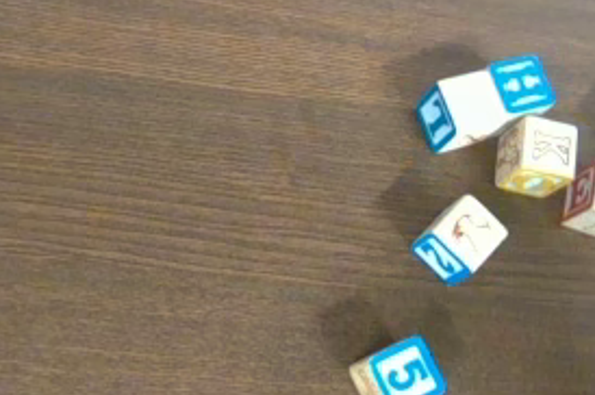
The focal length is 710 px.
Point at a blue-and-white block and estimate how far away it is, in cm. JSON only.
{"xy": [465, 233], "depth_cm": 35.4}
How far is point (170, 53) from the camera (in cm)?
38.6
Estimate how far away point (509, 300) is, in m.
0.382
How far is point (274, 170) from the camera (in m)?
0.380
